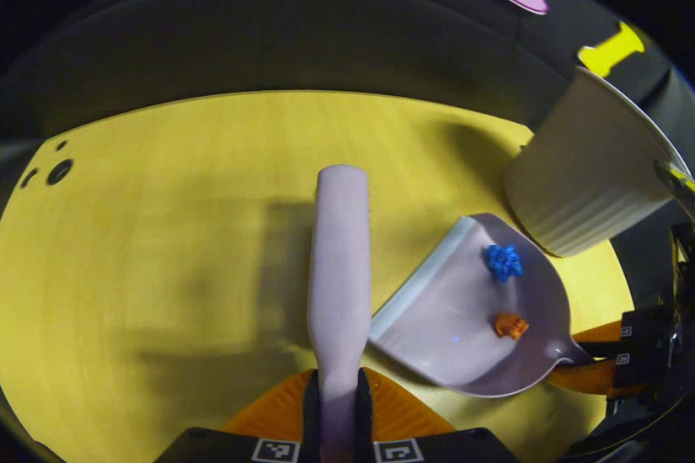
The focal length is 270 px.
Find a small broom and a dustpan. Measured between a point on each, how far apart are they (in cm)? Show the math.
Small broom: at (338, 280), depth ≈ 13.4 cm
Dustpan: at (441, 321), depth ≈ 21.6 cm
Difference across the image ≈ 10.5 cm
Depth difference = 21.6 - 13.4 = 8.2 cm
Total distance = √(difference across the image² + depth difference²) = √(10.5² + 8.2²) = 13.3 cm
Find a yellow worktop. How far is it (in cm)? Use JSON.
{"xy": [156, 280], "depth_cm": 18.7}
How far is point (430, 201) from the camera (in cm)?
27.6
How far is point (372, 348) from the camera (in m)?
0.197
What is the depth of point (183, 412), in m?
0.148
